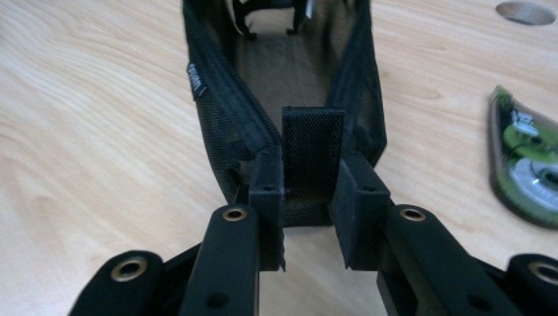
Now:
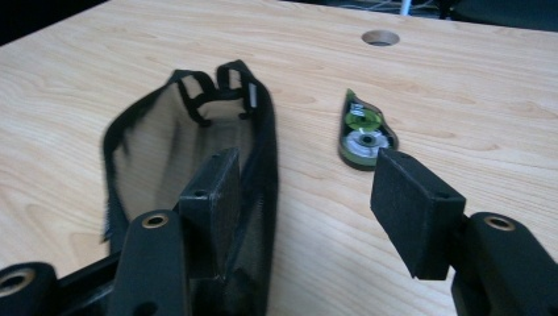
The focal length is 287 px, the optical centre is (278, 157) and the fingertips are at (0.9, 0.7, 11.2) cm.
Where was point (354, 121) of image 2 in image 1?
[524, 143]
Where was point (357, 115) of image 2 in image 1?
[525, 131]
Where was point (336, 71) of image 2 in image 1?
[466, 56]
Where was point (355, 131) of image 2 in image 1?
[526, 158]
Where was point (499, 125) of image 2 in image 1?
out of view
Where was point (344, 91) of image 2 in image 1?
[486, 88]
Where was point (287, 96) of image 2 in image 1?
[398, 84]
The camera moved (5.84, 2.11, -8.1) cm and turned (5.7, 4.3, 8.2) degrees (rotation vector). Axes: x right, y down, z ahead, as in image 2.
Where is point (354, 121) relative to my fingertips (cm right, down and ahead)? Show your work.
Match in image 1: (524, 143)
Lens distortion: small
With the camera's turn undone = (524, 143) rotated by (-5.7, -4.3, -8.2) degrees = (486, 140)
Shift in x = 486 - 354 = 132 px
Pixels from centre = 486 - 278 = 208 px
Depth = (focal length * move right - pixels from centre * move ahead) / shift = (287 * 5.84 - 208 * (-8.1)) / 132 = (1676.08 - (-1684.8)) / 132 = 3360.88 / 132 = 25.5 cm
Right of the camera = (x - centre x) * depth / focal length = (354 - 278) * 25.5 / 287 = 6.8 cm
Down from the camera = (y - centre y) * depth / focal length = (121 - 157) * 25.5 / 287 = -3.2 cm
Offset = (right, down, depth) - fingertips = (6.8, -3.2, 25.5) - (0.9, 0.7, 11.2) = (5.9, -3.9, 14.3) cm
Between the fingers? no
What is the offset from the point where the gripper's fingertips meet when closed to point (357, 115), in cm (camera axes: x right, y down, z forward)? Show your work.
Match in image 1: (525, 131)
Lens distortion: small
With the camera's turn undone = (525, 131) rotated by (-5.7, -4.3, -8.2) degrees = (484, 129)
Shift in x = 484 - 357 = 127 px
Pixels from centre = 484 - 278 = 206 px
Depth = (focal length * move right - pixels from centre * move ahead) / shift = (287 * 5.84 - 206 * (-8.1)) / 127 = (1676.08 - (-1668.6)) / 127 = 3344.68 / 127 = 26.3 cm
Right of the camera = (x - centre x) * depth / focal length = (357 - 278) * 26.3 / 287 = 7.2 cm
Down from the camera = (y - centre y) * depth / focal length = (115 - 157) * 26.3 / 287 = -3.8 cm
Offset = (right, down, depth) - fingertips = (7.2, -3.8, 26.3) - (0.9, 0.7, 11.2) = (6.3, -4.5, 15.1) cm
Between the fingers? no
